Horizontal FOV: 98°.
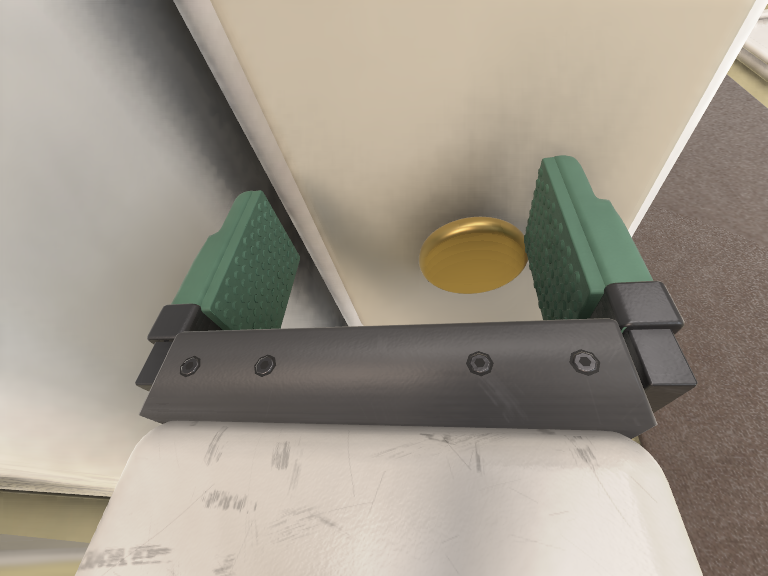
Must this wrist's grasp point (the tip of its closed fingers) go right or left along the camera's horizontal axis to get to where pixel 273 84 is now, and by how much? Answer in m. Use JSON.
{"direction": "left", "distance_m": 0.045}

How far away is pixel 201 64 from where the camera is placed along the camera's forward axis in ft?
0.688

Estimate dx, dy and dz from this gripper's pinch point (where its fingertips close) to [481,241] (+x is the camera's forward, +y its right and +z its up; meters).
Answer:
(0.008, 0.034, -0.009)

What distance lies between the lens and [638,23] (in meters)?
0.098

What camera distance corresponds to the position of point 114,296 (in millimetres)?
147

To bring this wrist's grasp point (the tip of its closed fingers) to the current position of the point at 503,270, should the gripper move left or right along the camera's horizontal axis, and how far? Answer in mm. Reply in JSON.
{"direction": "right", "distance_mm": 48}

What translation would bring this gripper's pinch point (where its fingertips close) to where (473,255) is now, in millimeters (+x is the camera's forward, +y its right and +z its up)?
(15, 32, -14)

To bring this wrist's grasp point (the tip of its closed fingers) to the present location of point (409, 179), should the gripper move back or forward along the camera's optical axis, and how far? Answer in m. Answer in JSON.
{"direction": "forward", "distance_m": 0.019}

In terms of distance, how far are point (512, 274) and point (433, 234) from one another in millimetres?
42

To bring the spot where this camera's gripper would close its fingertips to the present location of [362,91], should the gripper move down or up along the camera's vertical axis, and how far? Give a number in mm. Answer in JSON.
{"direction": "up", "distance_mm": 42}

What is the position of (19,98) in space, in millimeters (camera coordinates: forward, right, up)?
(117, -127, 66)

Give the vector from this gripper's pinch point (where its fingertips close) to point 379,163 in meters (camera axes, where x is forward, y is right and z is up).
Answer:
(0.013, -0.008, 0.025)

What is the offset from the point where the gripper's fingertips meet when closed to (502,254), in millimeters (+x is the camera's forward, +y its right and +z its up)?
(13, 44, -13)

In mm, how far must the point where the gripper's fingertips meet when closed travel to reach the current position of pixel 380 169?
29

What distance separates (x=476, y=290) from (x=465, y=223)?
4.3 cm

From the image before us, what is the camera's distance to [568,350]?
6.0cm

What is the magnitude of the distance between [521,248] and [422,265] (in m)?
0.042

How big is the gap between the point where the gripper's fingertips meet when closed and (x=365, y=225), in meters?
0.046

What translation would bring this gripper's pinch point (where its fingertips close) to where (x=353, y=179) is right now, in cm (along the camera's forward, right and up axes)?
(2.1, -1.9, 2.1)

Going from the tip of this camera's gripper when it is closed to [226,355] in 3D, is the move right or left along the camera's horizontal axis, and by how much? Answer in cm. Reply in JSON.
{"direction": "left", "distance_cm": 4.0}
